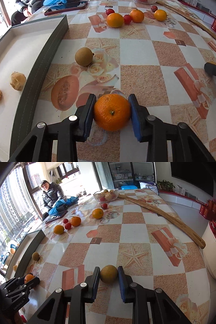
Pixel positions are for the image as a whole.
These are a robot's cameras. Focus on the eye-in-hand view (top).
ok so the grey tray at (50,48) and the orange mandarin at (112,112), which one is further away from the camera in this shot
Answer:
grey tray
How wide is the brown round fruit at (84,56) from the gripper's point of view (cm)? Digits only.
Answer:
2.7
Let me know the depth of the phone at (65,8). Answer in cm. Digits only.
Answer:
30.7
